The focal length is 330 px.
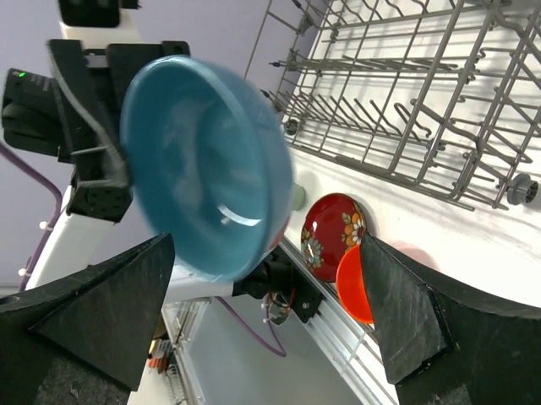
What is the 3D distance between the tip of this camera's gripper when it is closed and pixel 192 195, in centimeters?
8.3

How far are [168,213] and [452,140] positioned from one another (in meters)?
0.395

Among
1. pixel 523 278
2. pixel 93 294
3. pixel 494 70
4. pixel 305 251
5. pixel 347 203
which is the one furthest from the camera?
pixel 305 251

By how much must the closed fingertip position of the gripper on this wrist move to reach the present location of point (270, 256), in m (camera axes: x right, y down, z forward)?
(-0.010, 0.102, 0.574)

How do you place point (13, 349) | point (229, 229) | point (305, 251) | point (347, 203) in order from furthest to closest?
point (305, 251)
point (347, 203)
point (229, 229)
point (13, 349)

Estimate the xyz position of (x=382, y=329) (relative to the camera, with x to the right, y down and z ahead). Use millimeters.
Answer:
(37, 45, 115)

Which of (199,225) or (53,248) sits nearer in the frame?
(199,225)

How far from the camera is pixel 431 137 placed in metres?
0.473

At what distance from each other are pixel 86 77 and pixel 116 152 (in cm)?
7.1

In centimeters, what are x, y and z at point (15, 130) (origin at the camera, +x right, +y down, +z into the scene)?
(-21.2, -5.7, 26.6)

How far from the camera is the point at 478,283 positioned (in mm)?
403

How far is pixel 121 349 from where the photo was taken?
0.327 feet

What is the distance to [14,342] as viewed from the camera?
6.0cm

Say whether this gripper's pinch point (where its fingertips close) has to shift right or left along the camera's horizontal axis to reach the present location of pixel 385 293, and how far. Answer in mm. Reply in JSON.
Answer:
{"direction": "right", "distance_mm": 42}

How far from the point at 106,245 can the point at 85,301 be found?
799mm

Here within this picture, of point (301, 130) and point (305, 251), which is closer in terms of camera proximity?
point (305, 251)

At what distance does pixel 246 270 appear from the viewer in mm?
170

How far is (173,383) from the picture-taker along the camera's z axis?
223.4cm

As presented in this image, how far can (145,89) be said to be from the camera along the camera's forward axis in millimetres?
173

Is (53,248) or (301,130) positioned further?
(301,130)

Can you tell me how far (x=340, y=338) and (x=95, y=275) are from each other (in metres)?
0.531

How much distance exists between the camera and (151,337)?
0.123m

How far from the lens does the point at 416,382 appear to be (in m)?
0.088

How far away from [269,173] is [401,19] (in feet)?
1.738

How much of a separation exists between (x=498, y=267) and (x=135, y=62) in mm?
437

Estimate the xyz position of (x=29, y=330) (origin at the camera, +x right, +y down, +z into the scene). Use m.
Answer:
(-0.048, 0.025, 0.064)

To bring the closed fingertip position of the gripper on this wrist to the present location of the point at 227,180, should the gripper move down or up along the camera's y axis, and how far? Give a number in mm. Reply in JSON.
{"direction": "up", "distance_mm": 31}
